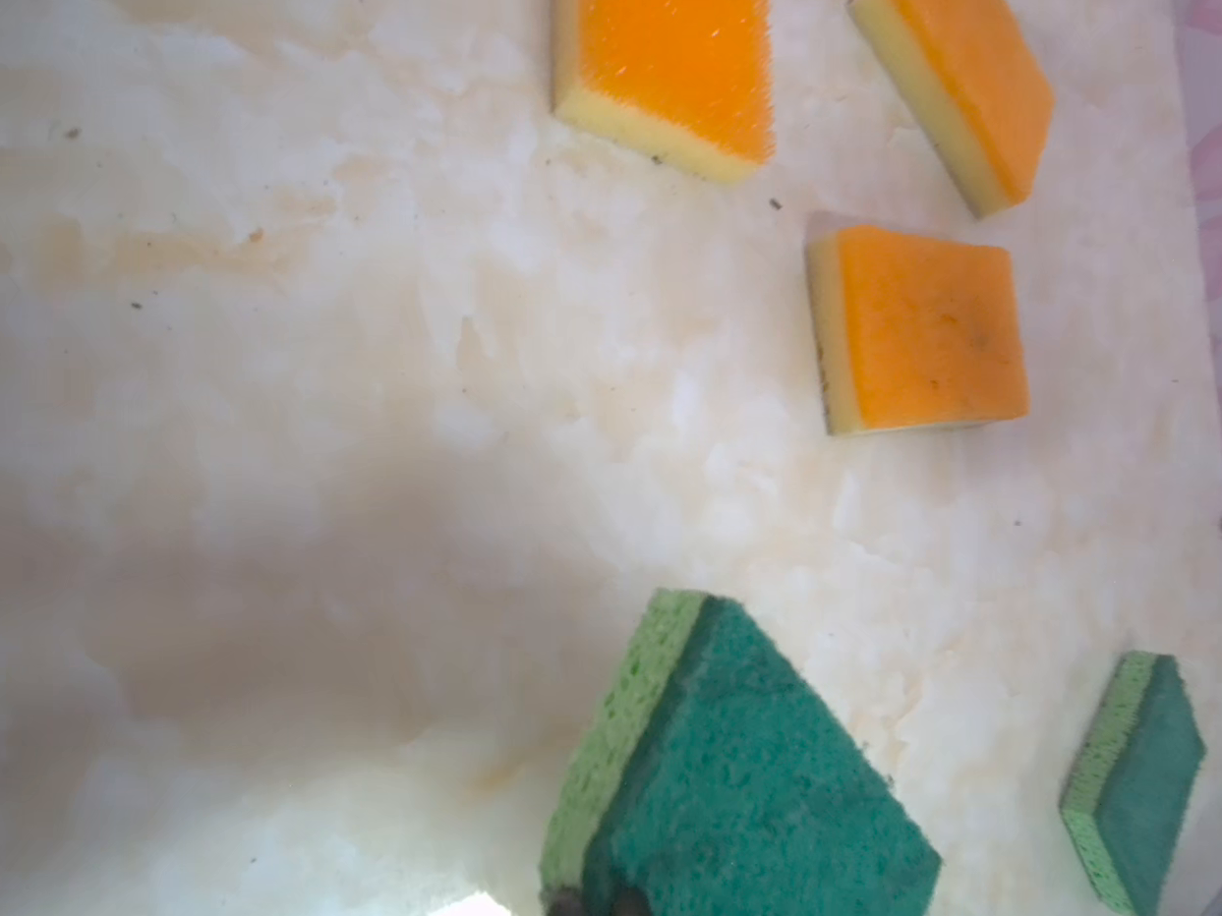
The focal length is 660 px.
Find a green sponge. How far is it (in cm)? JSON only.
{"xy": [1140, 756], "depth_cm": 33.6}
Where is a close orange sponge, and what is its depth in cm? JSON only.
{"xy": [930, 11], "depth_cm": 26.9}
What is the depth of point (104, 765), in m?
0.129
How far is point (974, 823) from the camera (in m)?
0.289
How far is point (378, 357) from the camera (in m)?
0.162
